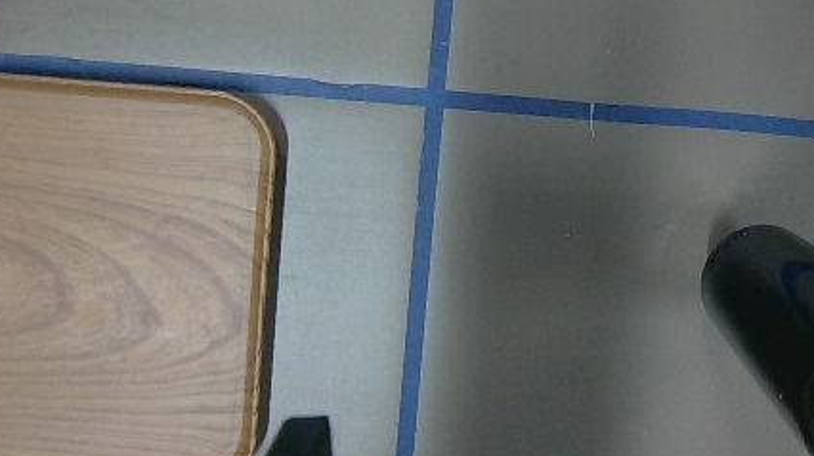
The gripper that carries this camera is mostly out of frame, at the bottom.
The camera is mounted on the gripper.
How far past the fingertips, in the pointing direction, is the wooden tray located at (90, 218) (metres)?
0.315 meters

need to line the fingers up with the wooden tray located at (90, 218), which way, left or right?
left

